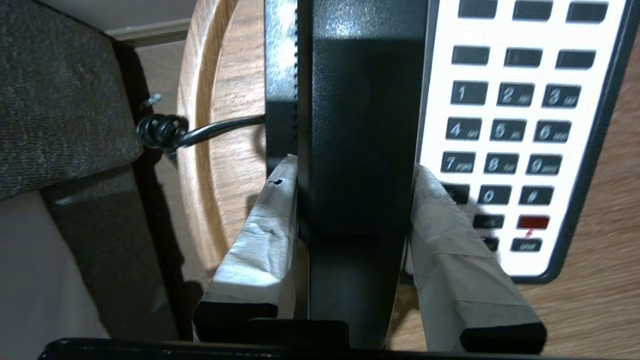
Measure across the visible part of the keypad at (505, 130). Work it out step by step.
Physical span ≈ 1.5 cm
Edge pixels: (491, 130), (524, 130)
Span in the image = 524 − 491 = 33 px
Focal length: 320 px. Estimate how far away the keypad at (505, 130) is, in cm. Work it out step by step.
Distance = focal length × physical span ÷ span in the image = 320 × 1.5 ÷ 33 = 14.5 cm
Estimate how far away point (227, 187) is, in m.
0.18
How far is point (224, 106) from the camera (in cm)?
17.5
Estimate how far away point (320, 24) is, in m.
0.10
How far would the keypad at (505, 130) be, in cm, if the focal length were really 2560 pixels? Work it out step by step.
Distance = focal length × physical span ÷ span in the image = 2560 × 1.5 ÷ 33 = 116.4 cm
